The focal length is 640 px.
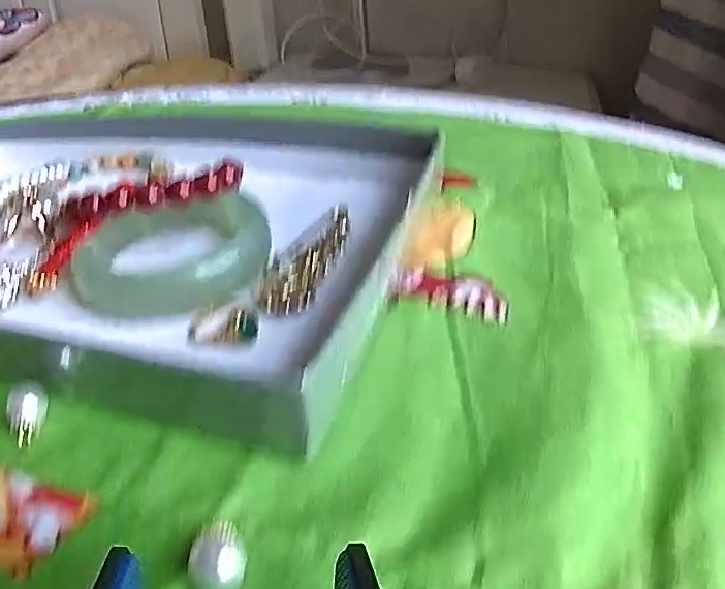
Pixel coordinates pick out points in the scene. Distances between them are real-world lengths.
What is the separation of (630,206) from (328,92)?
0.725 ft

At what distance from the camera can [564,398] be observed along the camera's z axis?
7.38 inches

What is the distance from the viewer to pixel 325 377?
16.5 cm

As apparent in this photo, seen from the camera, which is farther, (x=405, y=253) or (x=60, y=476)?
(x=405, y=253)

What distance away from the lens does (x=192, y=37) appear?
3.508 feet

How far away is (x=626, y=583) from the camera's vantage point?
0.136 m

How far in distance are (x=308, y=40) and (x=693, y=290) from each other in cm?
89.2

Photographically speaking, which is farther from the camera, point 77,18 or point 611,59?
point 77,18

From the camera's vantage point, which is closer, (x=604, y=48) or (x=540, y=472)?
(x=540, y=472)

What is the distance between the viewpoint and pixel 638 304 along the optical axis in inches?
9.01

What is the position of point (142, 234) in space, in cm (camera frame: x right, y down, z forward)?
(-9.3, -2.8, 26.3)

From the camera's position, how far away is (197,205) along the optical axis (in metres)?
0.263

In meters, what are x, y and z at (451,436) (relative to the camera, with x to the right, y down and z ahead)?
(0.026, 0.039, 0.177)

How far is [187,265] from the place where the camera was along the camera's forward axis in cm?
21.4

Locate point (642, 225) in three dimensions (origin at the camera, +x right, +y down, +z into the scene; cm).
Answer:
(13.2, -3.6, 27.9)

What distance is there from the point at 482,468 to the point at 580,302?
0.090 metres

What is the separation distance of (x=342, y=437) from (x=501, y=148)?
8.70 inches

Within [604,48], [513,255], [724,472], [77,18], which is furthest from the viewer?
[77,18]

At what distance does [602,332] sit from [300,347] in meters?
0.106

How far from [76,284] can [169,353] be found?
2.09 inches

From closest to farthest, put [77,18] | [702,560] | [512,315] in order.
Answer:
[702,560] → [512,315] → [77,18]

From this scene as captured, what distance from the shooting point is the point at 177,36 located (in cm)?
107.3

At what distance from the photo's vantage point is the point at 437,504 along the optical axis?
0.516 ft
